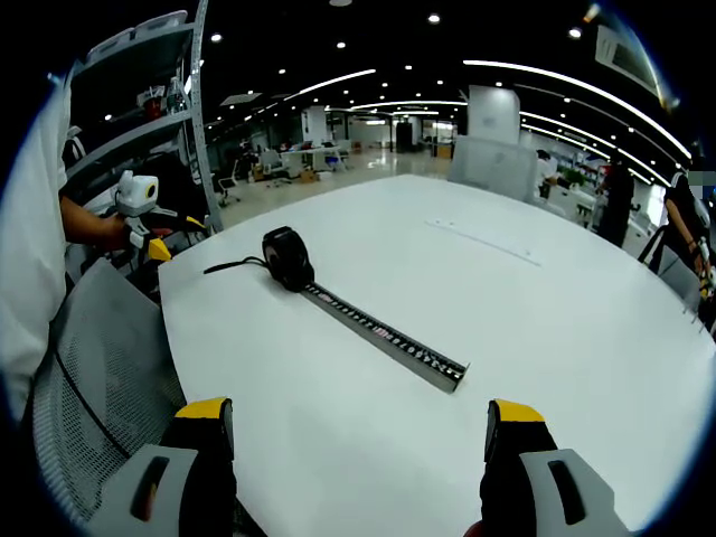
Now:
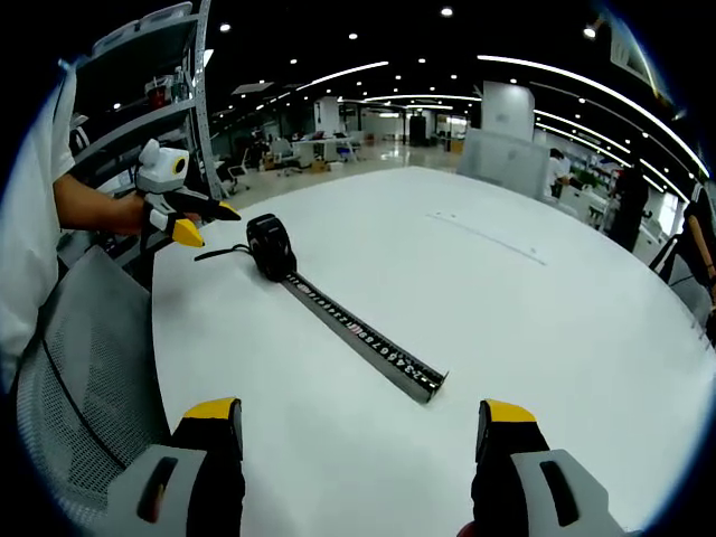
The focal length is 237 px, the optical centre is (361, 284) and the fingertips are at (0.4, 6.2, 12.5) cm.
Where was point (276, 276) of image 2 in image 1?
[295, 287]
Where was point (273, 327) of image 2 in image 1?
[300, 335]
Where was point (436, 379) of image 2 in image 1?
[460, 370]
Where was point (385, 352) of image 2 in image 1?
[412, 351]
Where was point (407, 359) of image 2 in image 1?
[432, 355]
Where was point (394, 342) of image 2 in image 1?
[419, 342]
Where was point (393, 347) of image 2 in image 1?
[418, 346]
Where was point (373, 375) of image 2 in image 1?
[400, 372]
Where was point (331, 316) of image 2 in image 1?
[356, 322]
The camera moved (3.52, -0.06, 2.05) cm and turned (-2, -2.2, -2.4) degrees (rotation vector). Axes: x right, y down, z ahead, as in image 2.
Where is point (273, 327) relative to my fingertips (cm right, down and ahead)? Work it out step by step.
Match in image 1: (300, 335)
Lens distortion: too large to triangulate
Depth: about 24.7 cm
Right of the camera: about -9.7 cm
Down from the camera: about 4.8 cm
From the fingertips = (right, down, depth) - fingertips = (-9.7, 4.8, 24.7) - (0.4, 6.2, 12.5) = (-10.1, -1.4, 12.2) cm
Between the fingers? no
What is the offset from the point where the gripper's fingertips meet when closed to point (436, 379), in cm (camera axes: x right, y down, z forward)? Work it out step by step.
Match in image 1: (460, 370)
Lens distortion: too large to triangulate
Depth: about 18.3 cm
Right of the camera: about 6.4 cm
Down from the camera: about 8.1 cm
From the fingertips = (right, down, depth) - fingertips = (6.4, 8.1, 18.3) - (0.4, 6.2, 12.5) = (6.0, 1.9, 5.8) cm
Between the fingers? no
